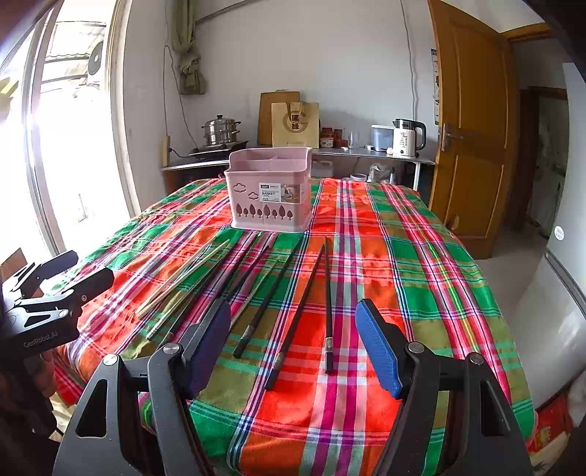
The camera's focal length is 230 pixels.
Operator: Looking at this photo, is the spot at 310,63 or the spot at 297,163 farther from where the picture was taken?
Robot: the spot at 310,63
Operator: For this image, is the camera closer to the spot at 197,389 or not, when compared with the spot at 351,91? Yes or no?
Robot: yes
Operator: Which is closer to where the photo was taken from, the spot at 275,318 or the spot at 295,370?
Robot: the spot at 295,370
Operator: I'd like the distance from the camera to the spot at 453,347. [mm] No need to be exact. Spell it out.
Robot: one hundred seventy millimetres
